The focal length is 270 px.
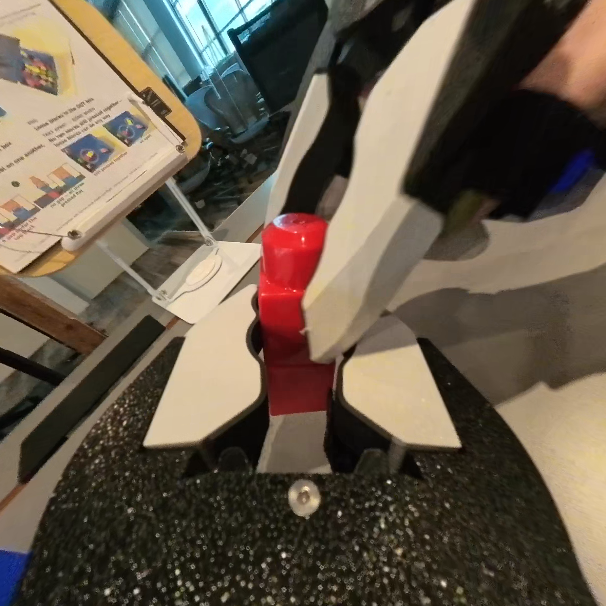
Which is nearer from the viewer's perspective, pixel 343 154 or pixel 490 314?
pixel 343 154

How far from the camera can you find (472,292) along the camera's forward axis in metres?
0.22

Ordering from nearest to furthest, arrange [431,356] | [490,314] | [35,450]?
1. [431,356]
2. [490,314]
3. [35,450]

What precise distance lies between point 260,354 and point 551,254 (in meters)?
0.25

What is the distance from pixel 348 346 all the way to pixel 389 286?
24 mm

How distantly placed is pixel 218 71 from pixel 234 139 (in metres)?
1.62

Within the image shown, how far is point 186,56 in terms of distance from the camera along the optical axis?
5050 mm

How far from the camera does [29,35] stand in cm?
32.5

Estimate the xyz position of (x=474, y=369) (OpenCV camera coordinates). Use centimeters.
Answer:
(11.4, 4.4, 18.1)

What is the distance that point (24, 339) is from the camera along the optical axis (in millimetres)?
2867

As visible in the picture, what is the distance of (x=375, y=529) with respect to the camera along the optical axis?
45 mm

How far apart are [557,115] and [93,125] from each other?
473 mm

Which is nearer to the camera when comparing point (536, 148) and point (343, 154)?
point (536, 148)

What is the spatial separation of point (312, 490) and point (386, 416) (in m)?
0.03

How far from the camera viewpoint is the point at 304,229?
9.1 cm

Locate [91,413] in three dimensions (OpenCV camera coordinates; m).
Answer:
(-0.293, 0.153, 0.375)

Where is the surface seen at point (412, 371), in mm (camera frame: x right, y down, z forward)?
(32, 20, 81)

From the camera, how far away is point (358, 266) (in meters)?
0.07

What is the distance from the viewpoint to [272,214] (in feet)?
0.41

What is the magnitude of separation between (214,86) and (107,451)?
13.740ft

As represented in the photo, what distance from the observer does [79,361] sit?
2.18 meters

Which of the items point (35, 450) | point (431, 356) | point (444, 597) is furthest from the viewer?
point (35, 450)

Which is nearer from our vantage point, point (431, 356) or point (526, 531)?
point (526, 531)
